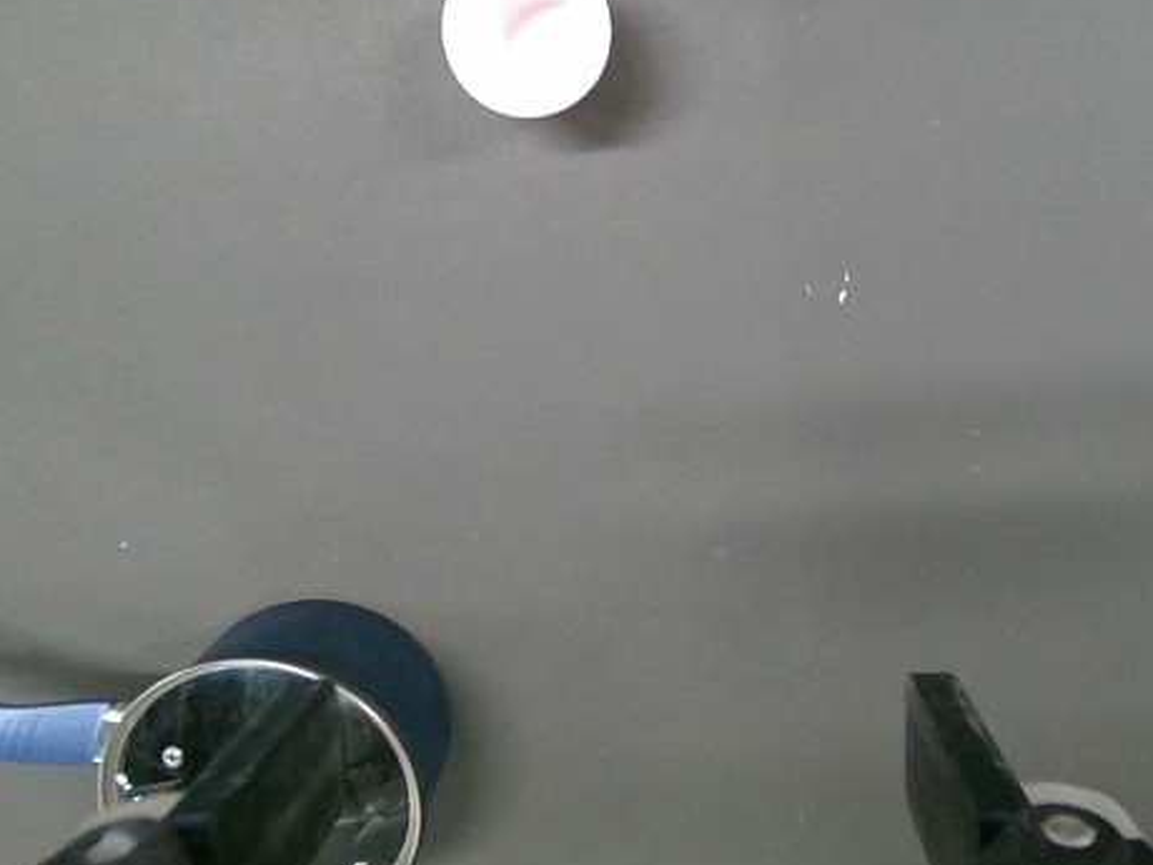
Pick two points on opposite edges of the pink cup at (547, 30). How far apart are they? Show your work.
Actual span ≈ 7.7 cm
Edge pixels: (442, 30), (612, 30)
Span in pixels = 612 - 442 = 170 px
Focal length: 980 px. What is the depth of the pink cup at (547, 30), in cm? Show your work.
Depth = focal length × actual span / span in pixels = 980 × 7.7 / 170 = 44.4 cm
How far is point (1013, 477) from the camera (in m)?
0.561
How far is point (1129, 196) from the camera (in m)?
0.527
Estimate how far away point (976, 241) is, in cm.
53.3
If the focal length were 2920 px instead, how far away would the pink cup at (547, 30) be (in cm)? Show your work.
Depth = focal length × actual span / span in pixels = 2920 × 7.7 / 170 = 132.3 cm
